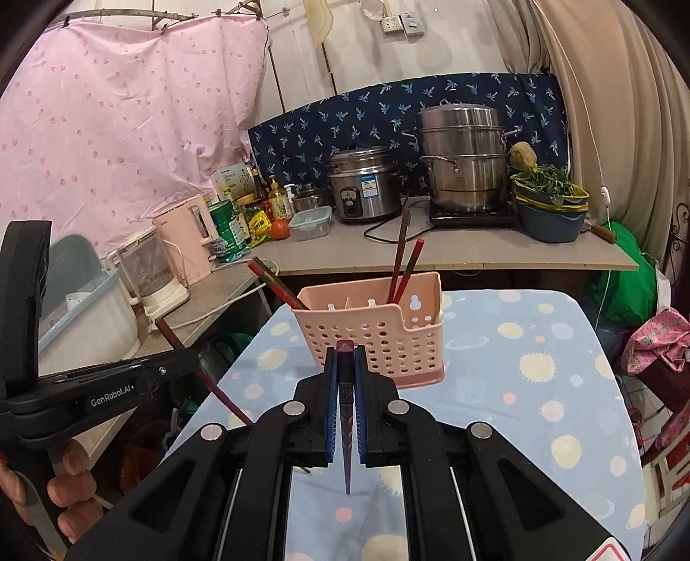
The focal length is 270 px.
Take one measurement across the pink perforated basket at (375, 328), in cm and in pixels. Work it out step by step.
Physical size ~ 17.7 cm
Edge pixels: (307, 343), (442, 327)
Size in pixels = sqrt((442 - 307)**2 + (343 - 327)**2) = 136 px
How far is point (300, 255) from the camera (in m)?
0.793
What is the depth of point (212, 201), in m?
1.022
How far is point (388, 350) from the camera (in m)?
0.333
